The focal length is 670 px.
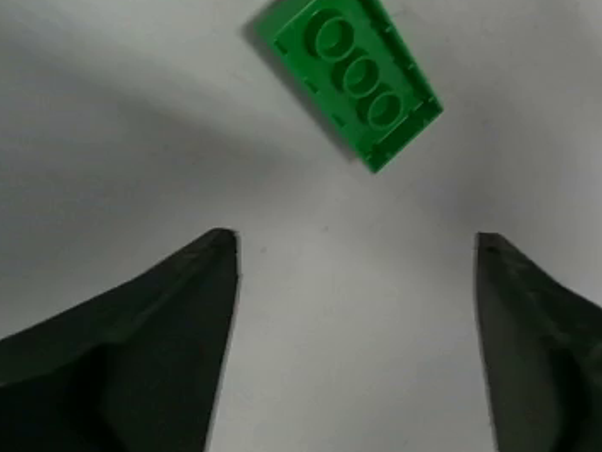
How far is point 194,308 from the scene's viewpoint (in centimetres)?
12.0

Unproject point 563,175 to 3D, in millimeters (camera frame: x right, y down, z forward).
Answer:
(118, -22, 289)

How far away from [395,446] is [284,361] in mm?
117

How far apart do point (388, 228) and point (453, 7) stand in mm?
86

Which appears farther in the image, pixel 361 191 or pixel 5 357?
pixel 361 191

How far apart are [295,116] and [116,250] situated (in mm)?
65

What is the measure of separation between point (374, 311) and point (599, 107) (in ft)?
0.428

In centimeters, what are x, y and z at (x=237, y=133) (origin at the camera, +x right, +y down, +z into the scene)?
(-1.8, -2.7, 19.6)

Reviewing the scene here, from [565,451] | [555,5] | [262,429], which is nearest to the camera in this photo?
[565,451]

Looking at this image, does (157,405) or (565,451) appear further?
(157,405)

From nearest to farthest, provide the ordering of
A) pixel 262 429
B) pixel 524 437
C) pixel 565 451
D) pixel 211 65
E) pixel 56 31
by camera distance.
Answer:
pixel 565 451 → pixel 524 437 → pixel 56 31 → pixel 211 65 → pixel 262 429

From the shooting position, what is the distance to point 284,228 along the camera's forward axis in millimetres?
227

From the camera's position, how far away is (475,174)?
25.8cm

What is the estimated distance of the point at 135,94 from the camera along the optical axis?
17.5 cm

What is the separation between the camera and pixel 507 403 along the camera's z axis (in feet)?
0.356

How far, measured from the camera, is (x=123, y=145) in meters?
0.182

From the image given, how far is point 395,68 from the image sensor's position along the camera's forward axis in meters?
0.200

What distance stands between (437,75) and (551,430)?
0.159 m

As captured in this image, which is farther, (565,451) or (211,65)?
(211,65)

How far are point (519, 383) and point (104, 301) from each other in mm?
63

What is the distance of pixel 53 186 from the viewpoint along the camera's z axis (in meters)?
0.180

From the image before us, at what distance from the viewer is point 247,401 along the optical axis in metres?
0.270

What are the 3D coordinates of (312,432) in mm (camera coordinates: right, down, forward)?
(6, 91, 304)
